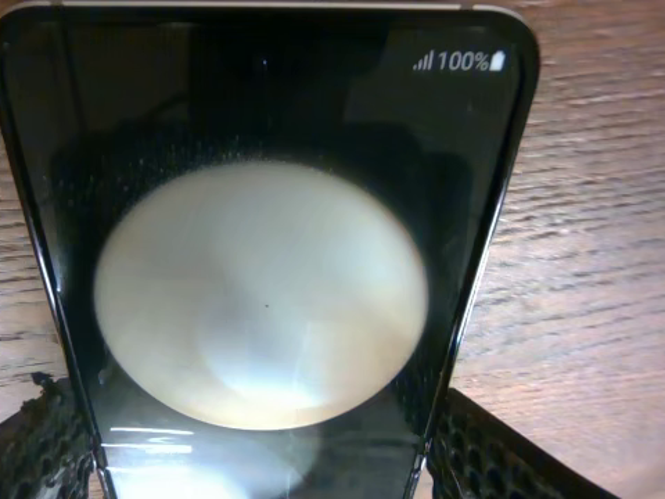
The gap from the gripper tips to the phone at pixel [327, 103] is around 64 millimetres.
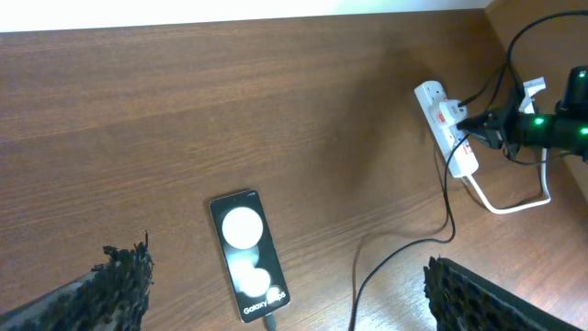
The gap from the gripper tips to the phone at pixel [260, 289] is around 333 millimetres.
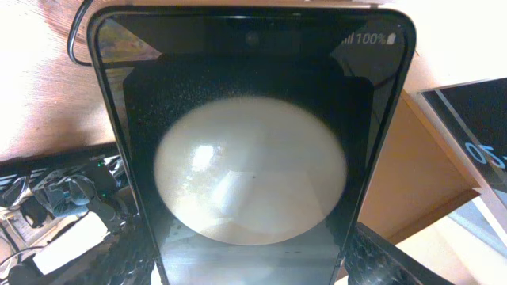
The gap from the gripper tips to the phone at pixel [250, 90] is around 56 millimetres.
